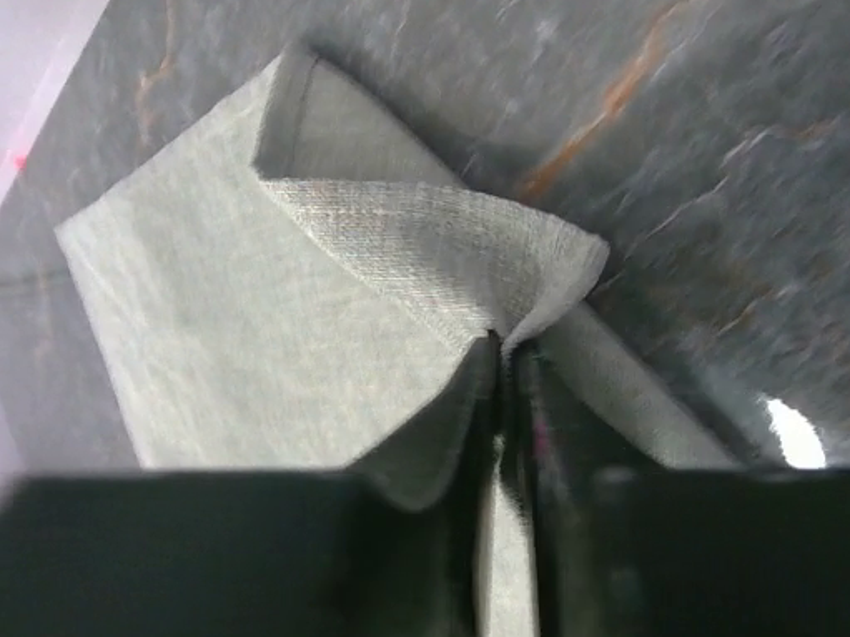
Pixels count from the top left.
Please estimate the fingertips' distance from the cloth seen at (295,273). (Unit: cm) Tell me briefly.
I estimate 14.1cm.
